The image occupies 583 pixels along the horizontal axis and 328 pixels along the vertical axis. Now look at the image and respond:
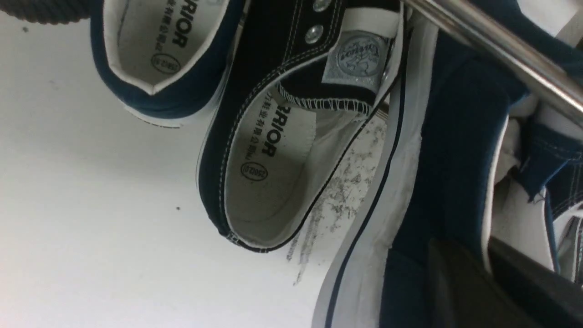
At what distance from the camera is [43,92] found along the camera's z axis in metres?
0.329

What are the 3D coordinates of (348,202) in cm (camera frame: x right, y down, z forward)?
(4.3, 2.7, 36.4)

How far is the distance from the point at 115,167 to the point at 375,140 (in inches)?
8.65

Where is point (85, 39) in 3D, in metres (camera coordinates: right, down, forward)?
(-0.172, -0.106, 0.334)

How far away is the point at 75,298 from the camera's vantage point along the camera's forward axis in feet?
1.095

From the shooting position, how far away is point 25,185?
1.077 ft

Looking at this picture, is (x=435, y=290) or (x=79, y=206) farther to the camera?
(x=79, y=206)

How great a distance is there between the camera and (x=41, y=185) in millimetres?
330

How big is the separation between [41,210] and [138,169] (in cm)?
8.1

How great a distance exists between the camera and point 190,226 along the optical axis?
34.6cm

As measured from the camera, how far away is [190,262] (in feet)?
1.135

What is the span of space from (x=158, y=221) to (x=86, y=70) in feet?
0.439

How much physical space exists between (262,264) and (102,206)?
13.9 cm

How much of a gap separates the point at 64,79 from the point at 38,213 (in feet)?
0.358

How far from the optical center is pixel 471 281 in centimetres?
8.8

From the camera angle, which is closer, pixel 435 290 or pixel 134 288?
pixel 435 290

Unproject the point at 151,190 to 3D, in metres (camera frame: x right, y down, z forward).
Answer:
(-0.122, 0.016, 0.341)

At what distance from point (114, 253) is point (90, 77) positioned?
14.3 cm

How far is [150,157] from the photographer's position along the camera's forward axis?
34.1cm

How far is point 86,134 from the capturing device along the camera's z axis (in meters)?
0.334
